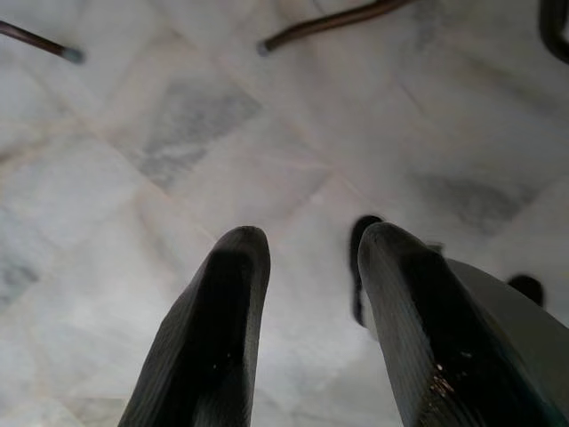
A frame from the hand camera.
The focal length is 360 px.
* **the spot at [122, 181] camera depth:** 715mm
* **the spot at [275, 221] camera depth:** 676mm
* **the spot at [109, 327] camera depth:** 715mm
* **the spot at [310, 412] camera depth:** 667mm
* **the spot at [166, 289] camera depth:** 700mm
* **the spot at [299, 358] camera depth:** 669mm
